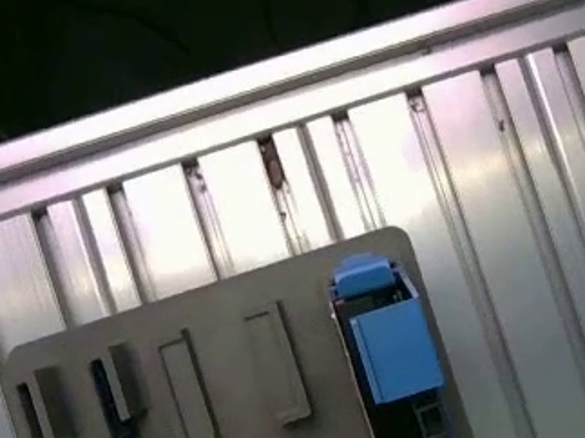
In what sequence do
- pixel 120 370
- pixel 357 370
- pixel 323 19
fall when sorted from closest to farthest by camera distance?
1. pixel 357 370
2. pixel 120 370
3. pixel 323 19

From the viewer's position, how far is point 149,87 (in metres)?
1.272

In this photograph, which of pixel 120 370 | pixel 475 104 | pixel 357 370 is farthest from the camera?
pixel 475 104

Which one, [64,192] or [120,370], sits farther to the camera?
[64,192]

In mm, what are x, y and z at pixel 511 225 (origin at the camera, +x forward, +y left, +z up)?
(359, -112, -3)

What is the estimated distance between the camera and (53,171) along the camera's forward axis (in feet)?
1.286

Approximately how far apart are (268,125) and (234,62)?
35.95 inches

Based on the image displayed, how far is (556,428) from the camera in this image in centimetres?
34.5

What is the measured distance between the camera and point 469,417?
1.142 feet

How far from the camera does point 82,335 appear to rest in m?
0.366

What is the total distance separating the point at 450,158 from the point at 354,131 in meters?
0.051

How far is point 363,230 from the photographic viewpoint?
1.196 ft

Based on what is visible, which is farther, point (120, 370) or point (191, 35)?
point (191, 35)

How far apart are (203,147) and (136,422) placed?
141 mm

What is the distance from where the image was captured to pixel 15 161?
386 millimetres

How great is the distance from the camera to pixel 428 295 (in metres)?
0.356

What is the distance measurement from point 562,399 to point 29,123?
1132 mm

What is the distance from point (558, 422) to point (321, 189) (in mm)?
170

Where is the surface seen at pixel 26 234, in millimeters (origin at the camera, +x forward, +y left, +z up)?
(383, 133, -8)

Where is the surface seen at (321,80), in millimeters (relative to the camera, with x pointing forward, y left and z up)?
(387, -16, 73)

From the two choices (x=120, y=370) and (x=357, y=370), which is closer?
(x=357, y=370)

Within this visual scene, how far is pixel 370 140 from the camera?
0.370m

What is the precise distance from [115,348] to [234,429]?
0.226 ft
